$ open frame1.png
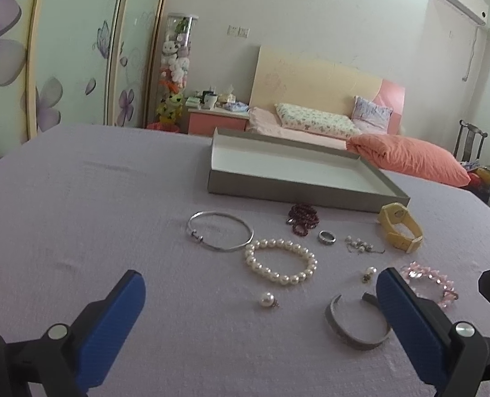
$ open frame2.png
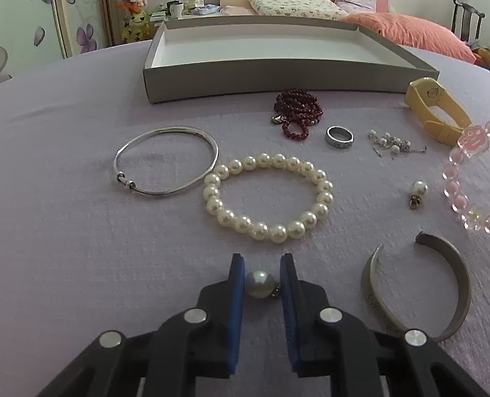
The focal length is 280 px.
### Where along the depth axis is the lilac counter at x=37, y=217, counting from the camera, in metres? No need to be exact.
0.15 meters.

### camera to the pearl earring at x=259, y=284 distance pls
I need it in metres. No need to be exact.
0.12 meters.

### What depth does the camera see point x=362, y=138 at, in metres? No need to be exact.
0.20 meters.

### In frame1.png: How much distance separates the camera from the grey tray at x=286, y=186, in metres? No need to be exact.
0.38 meters.

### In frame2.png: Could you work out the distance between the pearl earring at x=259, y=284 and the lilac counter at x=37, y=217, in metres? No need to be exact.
0.15 meters.

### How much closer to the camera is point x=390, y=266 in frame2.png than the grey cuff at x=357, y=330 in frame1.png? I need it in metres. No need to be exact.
0.08 meters.

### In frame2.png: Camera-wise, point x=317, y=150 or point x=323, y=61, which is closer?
Point x=317, y=150.

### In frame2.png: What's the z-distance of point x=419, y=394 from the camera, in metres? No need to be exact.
0.04 meters.

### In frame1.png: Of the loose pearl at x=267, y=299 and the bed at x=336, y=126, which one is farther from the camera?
The bed.

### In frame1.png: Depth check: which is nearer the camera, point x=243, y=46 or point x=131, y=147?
Point x=131, y=147.

